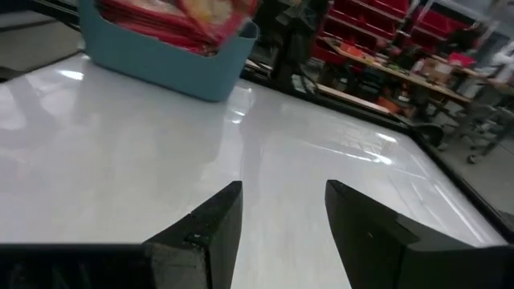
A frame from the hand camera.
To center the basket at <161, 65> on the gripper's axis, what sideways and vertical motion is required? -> 15.5 centimeters left and 3.2 centimeters up
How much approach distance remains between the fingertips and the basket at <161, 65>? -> 30.3 centimeters
